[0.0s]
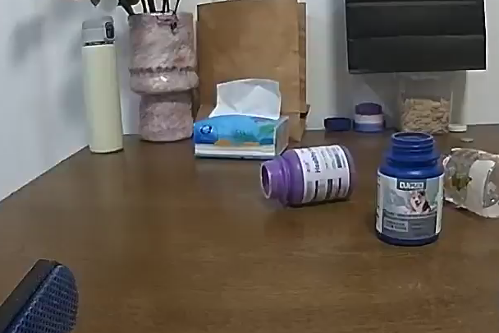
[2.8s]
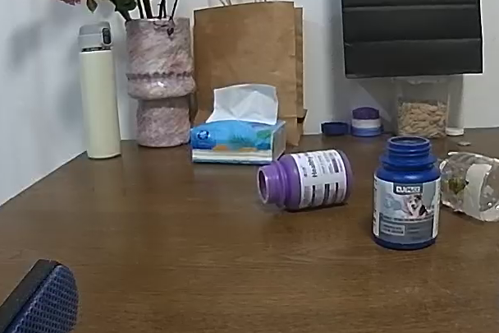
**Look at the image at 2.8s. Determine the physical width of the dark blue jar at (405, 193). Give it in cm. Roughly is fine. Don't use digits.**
Six centimetres.

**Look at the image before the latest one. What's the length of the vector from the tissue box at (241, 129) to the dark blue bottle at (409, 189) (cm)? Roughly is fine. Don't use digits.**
Thirty-eight centimetres.

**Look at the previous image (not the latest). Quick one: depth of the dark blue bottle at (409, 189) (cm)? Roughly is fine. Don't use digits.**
Forty-four centimetres.

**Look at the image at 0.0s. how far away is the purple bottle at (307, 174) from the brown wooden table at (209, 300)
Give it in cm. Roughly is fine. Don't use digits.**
Twenty-one centimetres.

